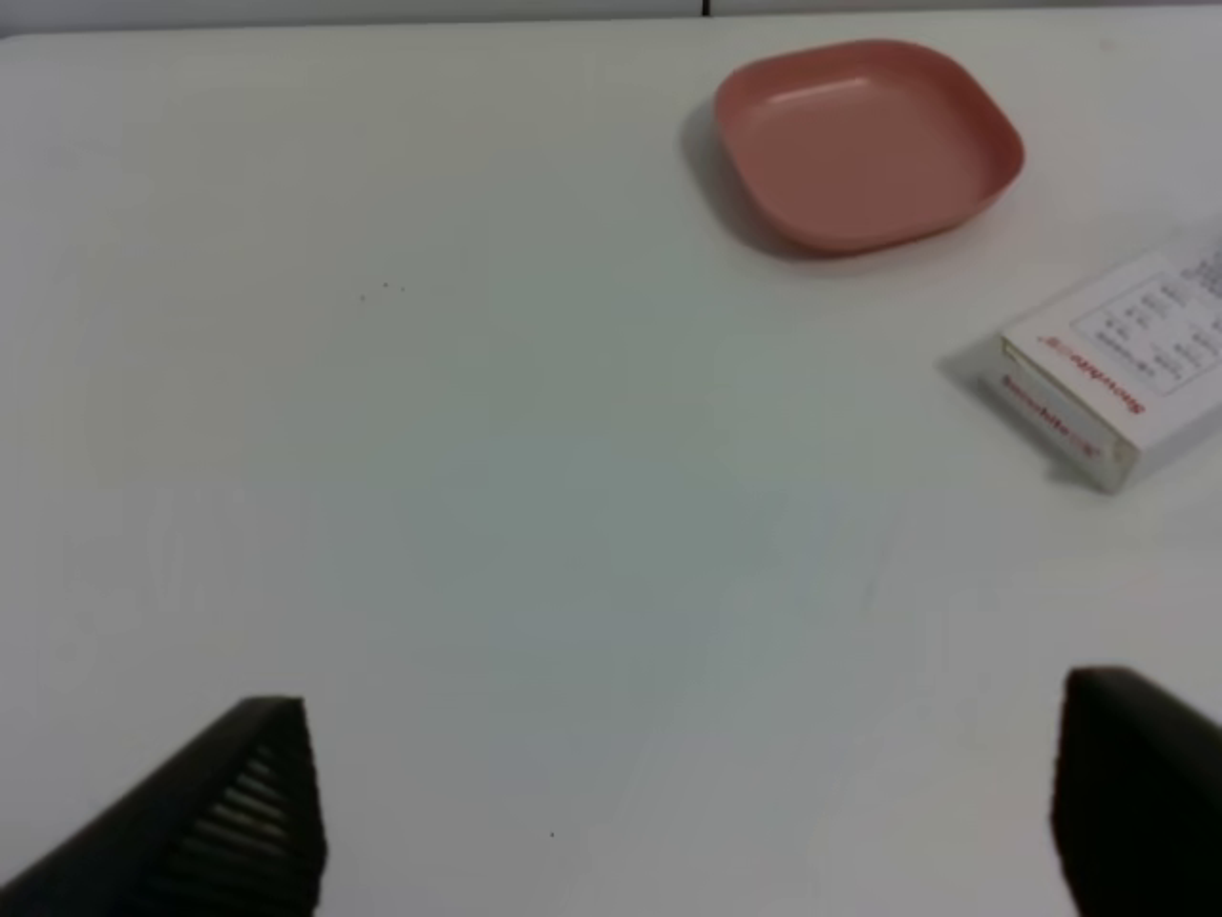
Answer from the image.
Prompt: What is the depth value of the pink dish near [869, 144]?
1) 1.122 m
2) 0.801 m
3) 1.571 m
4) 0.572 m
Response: 4) 0.572 m

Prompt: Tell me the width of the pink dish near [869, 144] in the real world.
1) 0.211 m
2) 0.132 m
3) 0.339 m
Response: 2) 0.132 m

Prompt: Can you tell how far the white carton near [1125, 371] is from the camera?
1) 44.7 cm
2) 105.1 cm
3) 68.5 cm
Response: 1) 44.7 cm

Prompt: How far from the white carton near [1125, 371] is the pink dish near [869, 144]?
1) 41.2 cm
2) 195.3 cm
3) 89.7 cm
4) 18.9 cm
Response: 4) 18.9 cm

